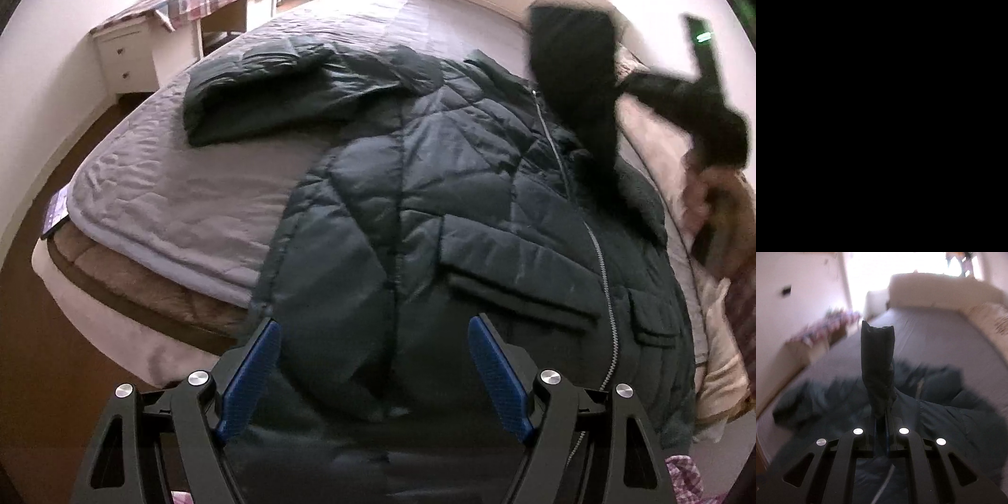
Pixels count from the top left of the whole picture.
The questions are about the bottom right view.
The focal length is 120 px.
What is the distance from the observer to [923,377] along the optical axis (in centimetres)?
35.4

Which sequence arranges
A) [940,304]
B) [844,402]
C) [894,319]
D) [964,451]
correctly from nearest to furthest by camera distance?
[964,451] < [844,402] < [894,319] < [940,304]

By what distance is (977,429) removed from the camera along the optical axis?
192 mm

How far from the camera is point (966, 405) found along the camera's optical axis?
24.7 centimetres

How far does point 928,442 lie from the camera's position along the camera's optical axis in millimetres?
69

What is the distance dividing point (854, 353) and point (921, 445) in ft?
2.001

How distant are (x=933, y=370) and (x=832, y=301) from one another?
114.64 inches

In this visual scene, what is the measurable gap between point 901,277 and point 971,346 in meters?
1.520

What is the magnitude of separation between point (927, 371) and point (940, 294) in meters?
1.559

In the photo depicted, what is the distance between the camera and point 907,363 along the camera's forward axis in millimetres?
465

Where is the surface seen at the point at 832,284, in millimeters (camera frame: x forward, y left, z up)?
(2104, 1160, 2220)

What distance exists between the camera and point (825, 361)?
0.614 meters

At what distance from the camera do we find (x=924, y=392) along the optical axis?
0.295 meters

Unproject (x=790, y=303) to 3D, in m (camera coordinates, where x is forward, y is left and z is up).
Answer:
(1.396, 1.625, 1.341)

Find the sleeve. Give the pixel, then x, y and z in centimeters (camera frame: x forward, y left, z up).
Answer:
[877, 368], at (9.8, 0.3, 0.8)

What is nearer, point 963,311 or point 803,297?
point 963,311

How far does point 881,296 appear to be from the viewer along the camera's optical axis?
313.1cm

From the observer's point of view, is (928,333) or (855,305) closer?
(928,333)
